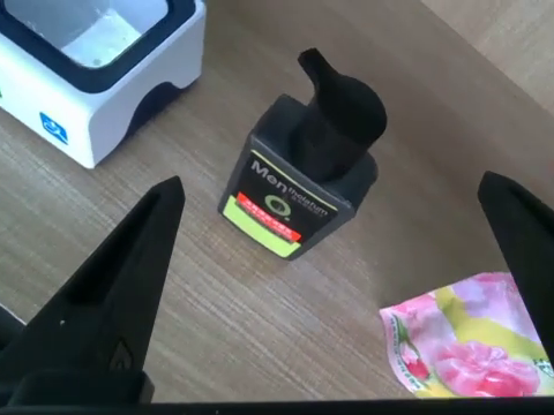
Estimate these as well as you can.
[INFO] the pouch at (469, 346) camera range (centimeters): 17.8
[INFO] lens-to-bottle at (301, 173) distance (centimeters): 17.0
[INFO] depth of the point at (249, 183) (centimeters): 19.7
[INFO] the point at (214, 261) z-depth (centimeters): 23.9
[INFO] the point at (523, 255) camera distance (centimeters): 9.0
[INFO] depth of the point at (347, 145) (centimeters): 14.7
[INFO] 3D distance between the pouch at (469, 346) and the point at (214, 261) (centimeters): 15.0
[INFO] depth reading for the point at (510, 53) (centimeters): 40.2
